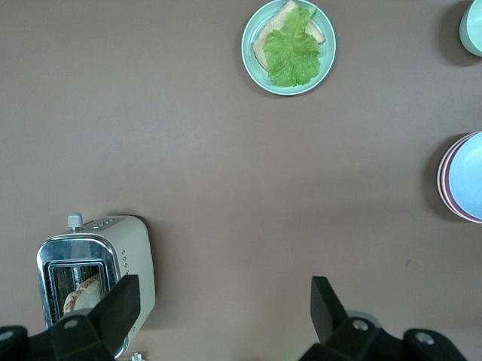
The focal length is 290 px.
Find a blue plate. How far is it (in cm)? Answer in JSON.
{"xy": [468, 177], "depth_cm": 62.3}
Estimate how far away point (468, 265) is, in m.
0.682
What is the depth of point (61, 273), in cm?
54.1
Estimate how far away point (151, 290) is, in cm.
67.6
